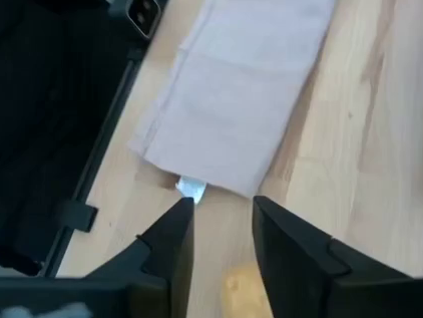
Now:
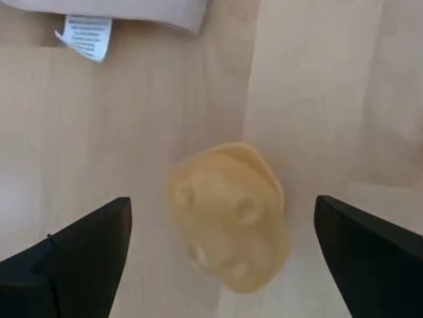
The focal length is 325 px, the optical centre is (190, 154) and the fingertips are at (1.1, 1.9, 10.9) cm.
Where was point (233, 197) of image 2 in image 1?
[259, 292]
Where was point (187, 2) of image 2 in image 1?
[248, 183]
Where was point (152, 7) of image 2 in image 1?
[231, 183]
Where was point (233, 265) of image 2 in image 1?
out of view
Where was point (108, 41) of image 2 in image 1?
[202, 194]
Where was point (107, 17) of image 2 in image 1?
[204, 181]
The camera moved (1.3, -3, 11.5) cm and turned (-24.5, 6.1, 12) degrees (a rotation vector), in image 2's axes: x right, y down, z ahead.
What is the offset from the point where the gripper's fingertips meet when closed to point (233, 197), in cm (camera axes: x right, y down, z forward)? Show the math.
Match in image 1: (259, 292)
Lens distortion: small
With the camera's turn undone = (259, 292) rotated by (24.5, -6.1, -12) degrees = (230, 133)
Parallax in y = 133 − 197 = -64 px
Pixels from centre = 133 − 154 = -21 px
Depth = (focal length × move down − pixels from centre × move ahead) ÷ parallax = (325 × (-3) − (-21) × 11.5) ÷ (-64) = (-975 − (-241.5)) ÷ (-64) = -733.5 ÷ (-64) = 11.5 cm
Right of the camera = (x − centre x) × depth ÷ focal length = (233 − 190) × 11.5 ÷ 325 = 1.5 cm
Down from the camera = (y − centre y) × depth ÷ focal length = (197 − 154) × 11.5 ÷ 325 = 1.5 cm
Offset = (right, down, depth) − fingertips = (1.5, 1.5, 11.5) − (1.1, 1.9, 10.9) = (0.4, -0.4, 0.6) cm
Is that point where the fingertips would close? maybe
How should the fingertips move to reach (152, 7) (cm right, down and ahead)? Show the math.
Match in image 1: (231, 183)
Lens distortion: small
With the camera's turn undone = (231, 183) rotated by (24.5, -6.1, -12) degrees = (187, 35)
Parallax in x = 187 − 152 = 35 px
Pixels from centre = 187 − 190 = -3 px
Depth = (focal length × move right − pixels from centre × move ahead) ÷ parallax = (325 × 1.3 − (-3) × 11.5) ÷ 35 = (422.5 − (-34.5)) ÷ 35 = 457 ÷ 35 = 13.1 cm
Right of the camera = (x − centre x) × depth ÷ focal length = (152 − 190) × 13.1 ÷ 325 = -1.5 cm
Down from the camera = (y − centre y) × depth ÷ focal length = (7 − 154) × 13.1 ÷ 325 = -5.9 cm
Offset = (right, down, depth) − fingertips = (-1.5, -5.9, 13.1) − (1.1, 1.9, 10.9) = (-2.6, -7.8, 2.2) cm
Is that point where the fingertips would close? no
